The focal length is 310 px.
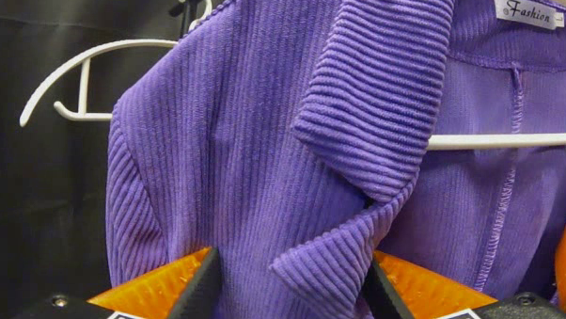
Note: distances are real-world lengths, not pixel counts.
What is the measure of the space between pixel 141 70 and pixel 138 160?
0.556 metres

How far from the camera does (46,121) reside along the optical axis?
1.301ft

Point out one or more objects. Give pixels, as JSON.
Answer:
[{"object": "empty white hanger", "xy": [81, 111]}]

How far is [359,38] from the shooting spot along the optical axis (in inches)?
3.47

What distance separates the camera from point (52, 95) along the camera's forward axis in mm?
397

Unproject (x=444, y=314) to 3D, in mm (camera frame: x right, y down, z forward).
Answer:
(50, 60, 75)

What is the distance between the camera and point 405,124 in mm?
90

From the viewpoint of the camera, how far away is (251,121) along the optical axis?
0.110 m

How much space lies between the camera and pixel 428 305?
83mm

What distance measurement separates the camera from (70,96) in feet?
1.406

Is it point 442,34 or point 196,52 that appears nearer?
point 442,34

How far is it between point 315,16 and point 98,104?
533mm

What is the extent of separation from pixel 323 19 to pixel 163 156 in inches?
3.45

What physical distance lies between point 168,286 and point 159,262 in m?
0.032

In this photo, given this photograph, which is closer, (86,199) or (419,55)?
(419,55)

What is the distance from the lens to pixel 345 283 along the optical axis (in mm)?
102

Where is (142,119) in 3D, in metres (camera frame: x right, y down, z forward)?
(-0.056, -0.016, 0.110)

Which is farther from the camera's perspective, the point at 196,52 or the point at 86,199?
the point at 86,199
